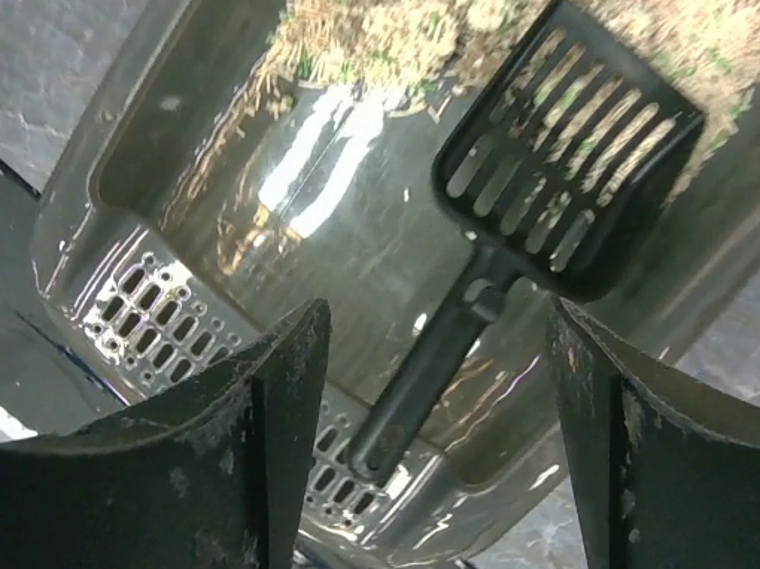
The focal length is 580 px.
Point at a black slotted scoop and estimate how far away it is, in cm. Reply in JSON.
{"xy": [561, 166], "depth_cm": 29.1}
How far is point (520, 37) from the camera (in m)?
0.283
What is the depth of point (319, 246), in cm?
31.5
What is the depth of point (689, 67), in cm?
28.3
